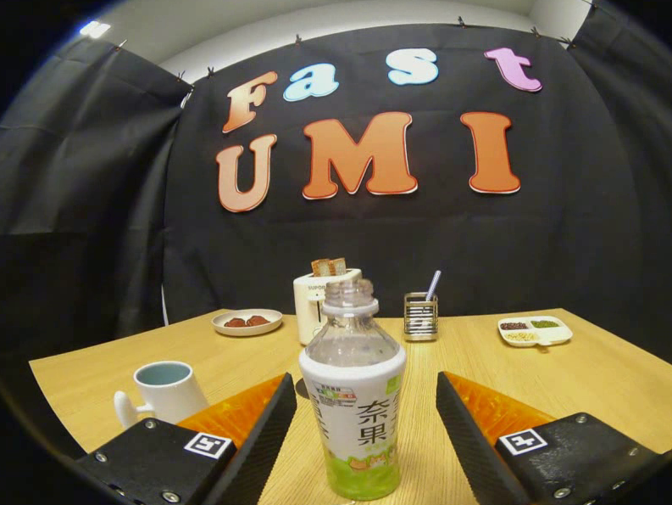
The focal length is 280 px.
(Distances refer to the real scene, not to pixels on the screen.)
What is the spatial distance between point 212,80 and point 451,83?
1.339 metres

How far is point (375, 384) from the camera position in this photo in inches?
4.84

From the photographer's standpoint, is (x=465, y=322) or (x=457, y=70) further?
(x=457, y=70)

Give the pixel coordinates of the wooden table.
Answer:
(604, 389)

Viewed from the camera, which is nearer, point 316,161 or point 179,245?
point 316,161

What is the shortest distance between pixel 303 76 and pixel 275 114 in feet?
0.729

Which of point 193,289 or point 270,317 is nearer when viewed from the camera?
point 270,317

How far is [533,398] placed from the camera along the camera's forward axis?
0.767ft

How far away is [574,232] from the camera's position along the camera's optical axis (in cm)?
54.6

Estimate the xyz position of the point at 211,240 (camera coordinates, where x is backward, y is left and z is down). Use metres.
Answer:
(-1.000, 0.482, -0.056)

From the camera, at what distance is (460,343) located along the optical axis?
456mm

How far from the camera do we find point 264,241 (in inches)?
35.28

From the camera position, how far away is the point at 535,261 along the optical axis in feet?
1.949

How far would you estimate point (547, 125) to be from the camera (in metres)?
0.567

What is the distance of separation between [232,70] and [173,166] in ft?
2.277

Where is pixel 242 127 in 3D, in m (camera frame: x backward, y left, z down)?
(-0.985, 0.391, -0.580)

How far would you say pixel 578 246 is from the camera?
1.778ft

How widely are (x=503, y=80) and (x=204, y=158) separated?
121.0 centimetres
